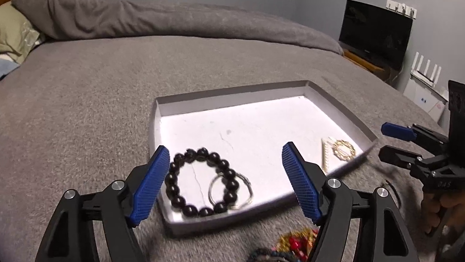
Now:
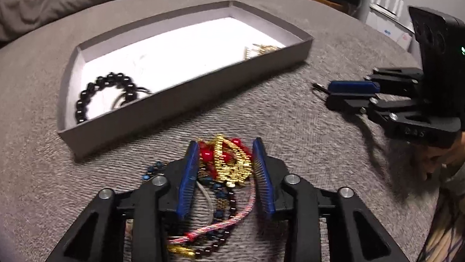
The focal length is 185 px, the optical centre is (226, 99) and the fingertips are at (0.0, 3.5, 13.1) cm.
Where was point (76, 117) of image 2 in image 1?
[170, 195]
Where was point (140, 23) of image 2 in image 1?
[224, 91]
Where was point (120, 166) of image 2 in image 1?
[225, 249]
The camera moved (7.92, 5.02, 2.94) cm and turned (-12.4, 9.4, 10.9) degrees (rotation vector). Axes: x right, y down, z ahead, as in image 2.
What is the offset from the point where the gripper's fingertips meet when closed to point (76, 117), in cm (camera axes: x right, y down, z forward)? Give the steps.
Match in image 1: (170, 195)
Lens distortion: too large to triangulate
Estimated depth ≈ 13.6 cm
Right of the camera ≈ -14.8 cm
Down from the camera ≈ 1.7 cm
Offset = (right, down, depth) − fingertips = (-14.8, 1.7, 13.6) − (0.0, 3.5, 13.1) = (-14.8, -1.8, 0.5) cm
Between the fingers? no
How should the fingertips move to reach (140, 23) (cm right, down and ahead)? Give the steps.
Match in image 1: (224, 91)
Lens distortion: too large to triangulate
Estimated depth ≈ 25.2 cm
Right of the camera ≈ -13.6 cm
Down from the camera ≈ -12.1 cm
Offset = (right, down, depth) − fingertips = (-13.6, -12.1, 25.2) − (0.0, 3.5, 13.1) = (-13.6, -15.6, 12.1) cm
Between the fingers? no
